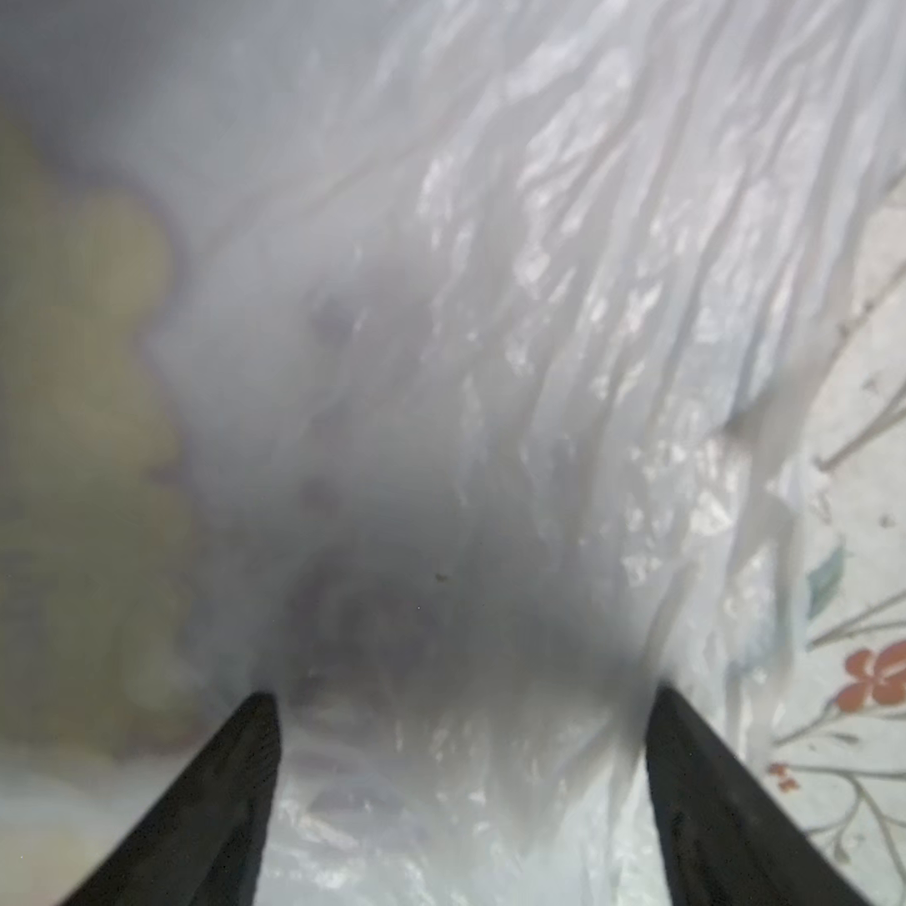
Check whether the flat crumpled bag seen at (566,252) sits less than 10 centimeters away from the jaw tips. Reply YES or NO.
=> YES
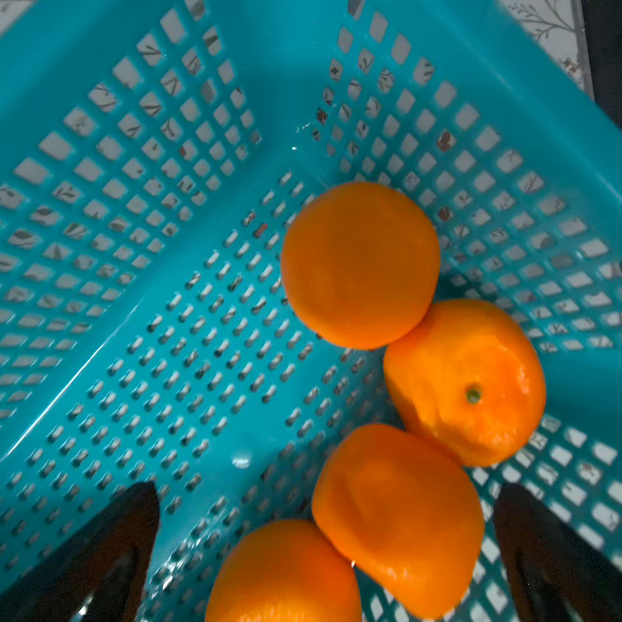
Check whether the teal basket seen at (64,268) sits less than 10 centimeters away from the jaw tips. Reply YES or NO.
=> NO
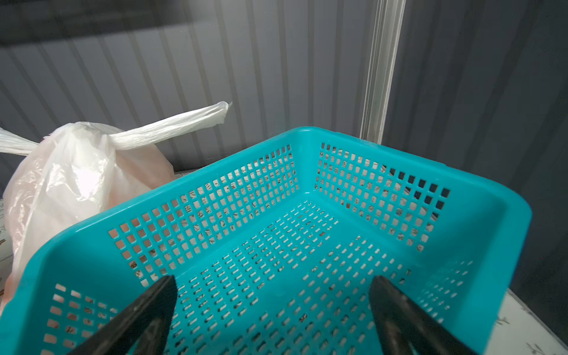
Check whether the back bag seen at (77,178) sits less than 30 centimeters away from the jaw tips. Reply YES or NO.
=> YES
